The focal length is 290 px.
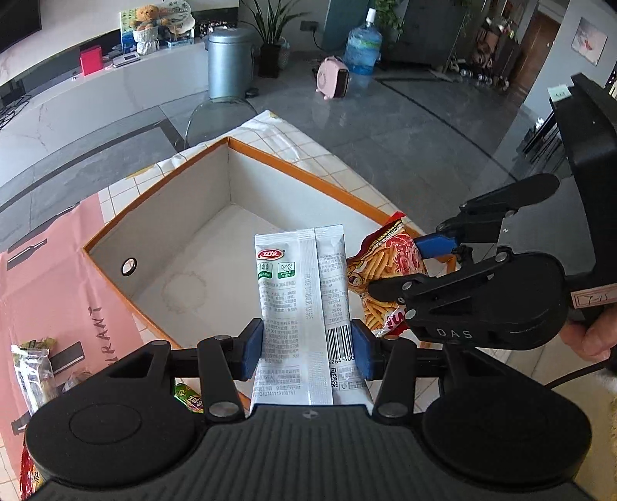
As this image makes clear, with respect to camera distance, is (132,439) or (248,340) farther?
(248,340)

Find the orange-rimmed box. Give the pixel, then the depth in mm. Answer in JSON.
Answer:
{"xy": [162, 200], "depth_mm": 258}

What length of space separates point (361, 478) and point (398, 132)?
159.1cm

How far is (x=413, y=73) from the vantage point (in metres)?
2.187

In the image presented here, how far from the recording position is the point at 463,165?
132.5 cm

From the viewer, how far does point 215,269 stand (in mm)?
324

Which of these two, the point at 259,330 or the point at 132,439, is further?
the point at 259,330

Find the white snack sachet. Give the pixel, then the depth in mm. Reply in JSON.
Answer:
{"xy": [299, 292], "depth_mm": 151}

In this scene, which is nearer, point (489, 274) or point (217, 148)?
point (489, 274)

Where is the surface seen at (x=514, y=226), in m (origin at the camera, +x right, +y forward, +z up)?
(0.114, 0.128, 0.018)

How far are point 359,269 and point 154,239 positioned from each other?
21.6 centimetres

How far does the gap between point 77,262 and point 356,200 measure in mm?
361

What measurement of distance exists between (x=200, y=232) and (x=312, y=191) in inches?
6.19

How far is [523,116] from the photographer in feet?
8.124

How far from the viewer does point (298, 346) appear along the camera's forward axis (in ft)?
0.440

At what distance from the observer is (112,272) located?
233 millimetres

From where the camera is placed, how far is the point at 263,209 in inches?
14.35

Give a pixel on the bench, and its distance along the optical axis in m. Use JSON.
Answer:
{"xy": [115, 196], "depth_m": 0.356}

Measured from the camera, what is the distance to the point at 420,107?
166.5 cm

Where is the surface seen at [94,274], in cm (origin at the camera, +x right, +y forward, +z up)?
(-27.1, 28.5, -2.0)
